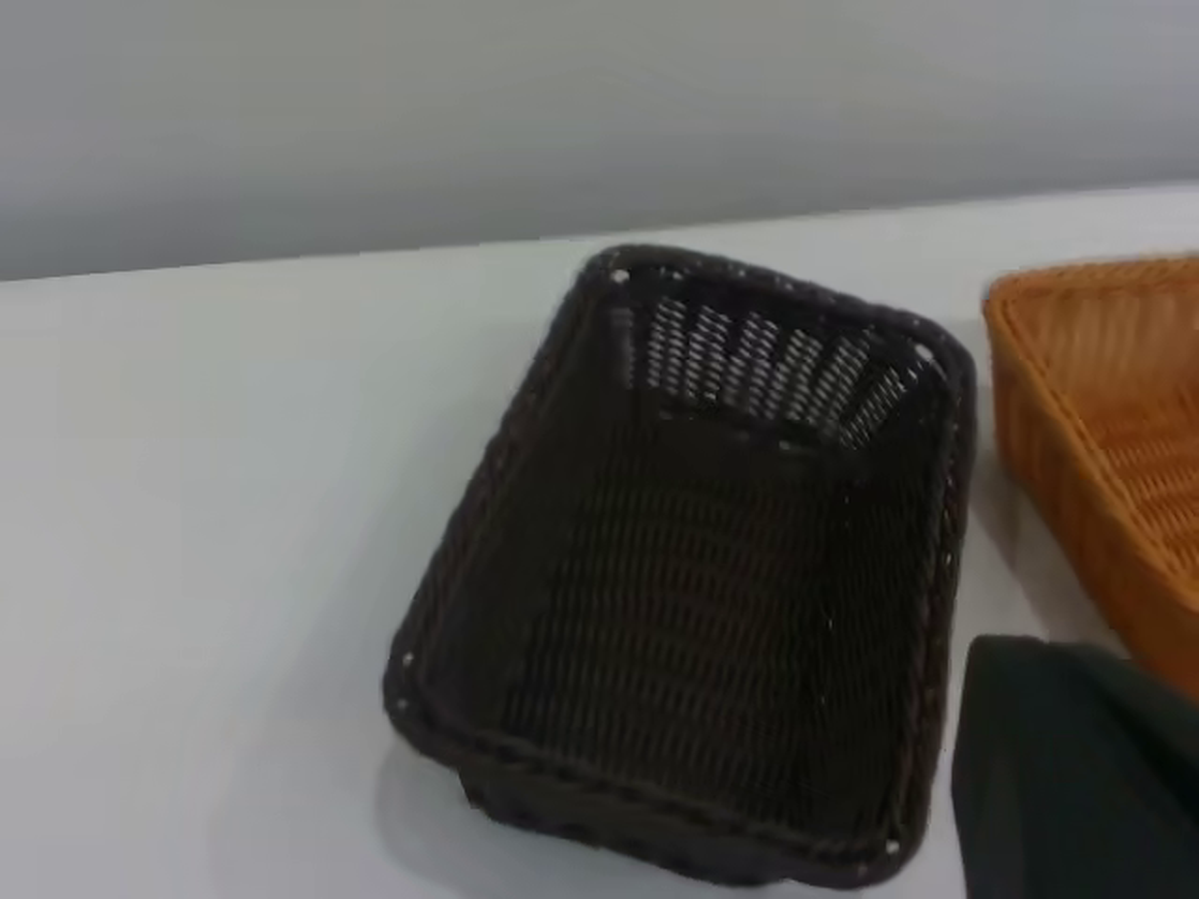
1. What depth would a depth sensor at the camera report for the black basket?
A) 23 inches
B) 34 inches
A
2. narrower than 4 inches, the black basket?
A) Yes
B) No
B
3. How long do you think the black basket is?
A) 20 inches
B) 12 inches
C) 7 inches
B
